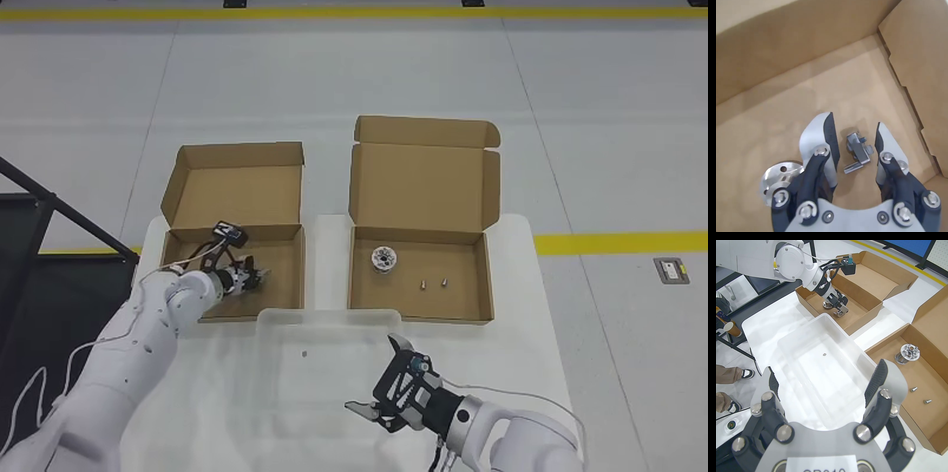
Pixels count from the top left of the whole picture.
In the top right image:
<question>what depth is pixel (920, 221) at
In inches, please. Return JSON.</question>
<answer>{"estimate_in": 2}</answer>
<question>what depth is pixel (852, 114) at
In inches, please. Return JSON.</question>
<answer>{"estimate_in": 6}</answer>
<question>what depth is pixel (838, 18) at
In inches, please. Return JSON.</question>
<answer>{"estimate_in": 4}</answer>
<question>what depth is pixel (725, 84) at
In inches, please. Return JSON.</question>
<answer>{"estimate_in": 5}</answer>
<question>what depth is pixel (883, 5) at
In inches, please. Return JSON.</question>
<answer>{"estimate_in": 5}</answer>
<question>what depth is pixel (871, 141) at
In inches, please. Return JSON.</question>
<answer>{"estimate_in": 6}</answer>
